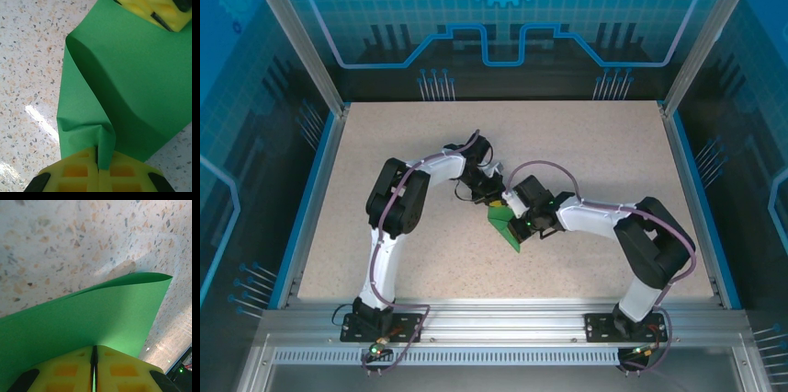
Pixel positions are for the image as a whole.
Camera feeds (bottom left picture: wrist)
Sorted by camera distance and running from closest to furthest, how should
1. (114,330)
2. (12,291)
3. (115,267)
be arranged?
(12,291), (115,267), (114,330)

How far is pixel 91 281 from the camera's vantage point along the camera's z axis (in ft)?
0.219

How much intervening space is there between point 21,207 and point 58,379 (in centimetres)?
5.7

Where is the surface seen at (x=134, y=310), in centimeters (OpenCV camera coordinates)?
(2.4, 0.9, 9.7)

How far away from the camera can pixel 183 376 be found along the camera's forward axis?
0.418 m

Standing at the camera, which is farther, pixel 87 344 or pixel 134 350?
pixel 134 350

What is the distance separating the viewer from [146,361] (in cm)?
19.9

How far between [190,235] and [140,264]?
5.7 cm

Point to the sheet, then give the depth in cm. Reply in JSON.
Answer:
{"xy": [84, 320], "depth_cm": 7.3}

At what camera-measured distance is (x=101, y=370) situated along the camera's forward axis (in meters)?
0.063

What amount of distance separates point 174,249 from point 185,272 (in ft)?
0.158

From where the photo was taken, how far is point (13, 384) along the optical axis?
0.175 feet

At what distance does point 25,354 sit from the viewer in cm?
6.0

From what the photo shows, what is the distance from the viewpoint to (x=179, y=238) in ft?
0.338

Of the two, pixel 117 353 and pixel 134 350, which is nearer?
pixel 117 353

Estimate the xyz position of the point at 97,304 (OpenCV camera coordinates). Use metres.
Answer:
(0.001, 0.004, 0.073)

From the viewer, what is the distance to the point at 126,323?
0.325ft

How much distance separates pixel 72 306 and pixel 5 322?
0.025m
